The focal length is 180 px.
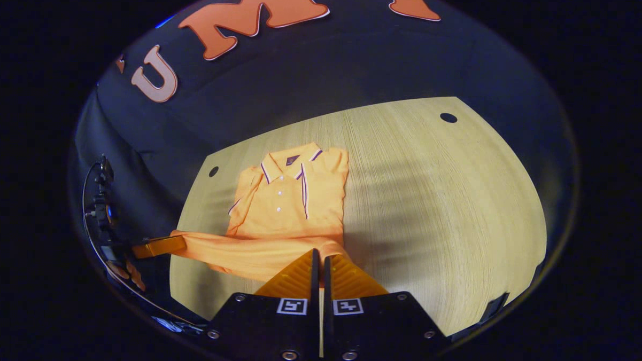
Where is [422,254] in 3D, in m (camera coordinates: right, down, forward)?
(0.162, 0.133, 0.216)

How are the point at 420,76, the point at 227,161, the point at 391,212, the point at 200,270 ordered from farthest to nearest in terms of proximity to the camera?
the point at 227,161, the point at 420,76, the point at 200,270, the point at 391,212

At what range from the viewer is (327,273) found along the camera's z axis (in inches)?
4.13

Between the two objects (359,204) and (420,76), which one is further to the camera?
(420,76)

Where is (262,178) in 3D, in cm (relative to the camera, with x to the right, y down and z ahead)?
(-15.9, -0.6, 44.8)

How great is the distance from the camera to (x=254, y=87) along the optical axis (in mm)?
417

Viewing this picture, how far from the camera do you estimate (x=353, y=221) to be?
298 mm

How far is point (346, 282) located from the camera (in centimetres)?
9.2

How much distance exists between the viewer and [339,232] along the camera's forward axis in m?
0.29

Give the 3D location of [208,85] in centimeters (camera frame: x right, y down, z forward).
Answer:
(-35.0, -33.9, 36.9)

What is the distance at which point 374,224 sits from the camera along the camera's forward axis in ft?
0.92

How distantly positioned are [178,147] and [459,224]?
3.131 ft

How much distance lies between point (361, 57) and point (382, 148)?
290mm

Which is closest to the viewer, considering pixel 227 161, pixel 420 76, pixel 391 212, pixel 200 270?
pixel 391 212

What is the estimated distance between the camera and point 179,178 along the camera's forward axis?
635mm

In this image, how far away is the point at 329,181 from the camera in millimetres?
360

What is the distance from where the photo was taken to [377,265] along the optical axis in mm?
233

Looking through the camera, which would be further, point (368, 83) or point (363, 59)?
point (368, 83)

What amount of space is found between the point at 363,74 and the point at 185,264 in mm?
833

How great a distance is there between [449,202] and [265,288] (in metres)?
0.32

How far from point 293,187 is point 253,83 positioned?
0.37 meters

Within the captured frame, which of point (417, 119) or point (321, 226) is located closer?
point (321, 226)

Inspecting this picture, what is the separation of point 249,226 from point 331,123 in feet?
1.36
